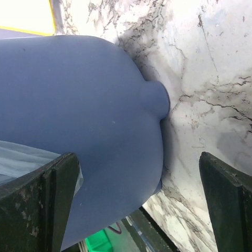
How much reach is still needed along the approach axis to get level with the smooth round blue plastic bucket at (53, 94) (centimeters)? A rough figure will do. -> 4
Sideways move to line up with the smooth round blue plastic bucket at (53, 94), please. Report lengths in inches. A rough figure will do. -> 2 to the left
